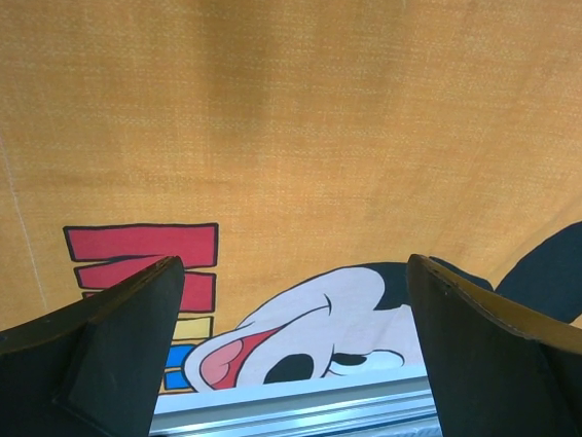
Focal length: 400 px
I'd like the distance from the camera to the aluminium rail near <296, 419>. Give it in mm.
403 mm from the camera.

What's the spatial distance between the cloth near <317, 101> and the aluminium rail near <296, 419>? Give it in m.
Approximately 0.339 m.

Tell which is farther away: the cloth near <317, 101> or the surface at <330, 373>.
The surface at <330, 373> is the farther one.

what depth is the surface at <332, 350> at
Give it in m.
0.324 m or so.

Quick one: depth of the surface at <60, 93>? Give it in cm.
Approximately 15.2 cm.

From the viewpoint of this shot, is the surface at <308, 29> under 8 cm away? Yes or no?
no

